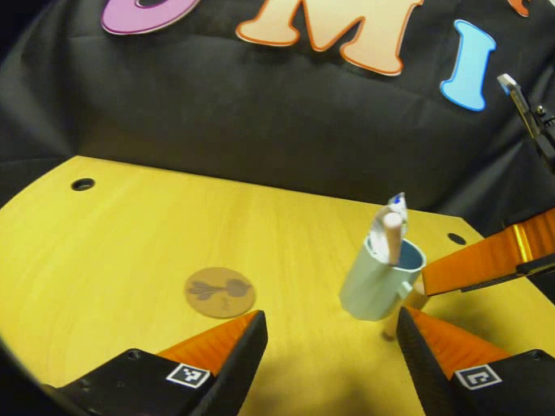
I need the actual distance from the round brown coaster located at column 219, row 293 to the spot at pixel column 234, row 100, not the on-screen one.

403 mm

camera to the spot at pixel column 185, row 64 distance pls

415 mm

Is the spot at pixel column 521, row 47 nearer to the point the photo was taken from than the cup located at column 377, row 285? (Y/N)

N

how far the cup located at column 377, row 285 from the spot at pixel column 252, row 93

450 mm

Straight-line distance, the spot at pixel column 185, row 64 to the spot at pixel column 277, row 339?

537 mm

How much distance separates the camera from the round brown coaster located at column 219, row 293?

295 mm

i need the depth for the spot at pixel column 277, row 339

248 mm

